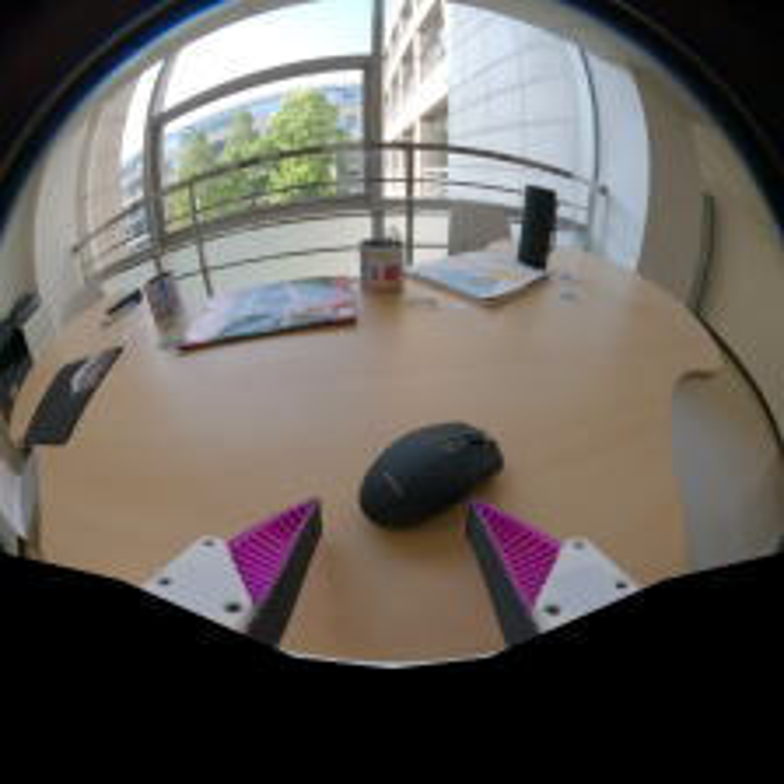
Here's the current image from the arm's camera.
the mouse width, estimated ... 57 mm
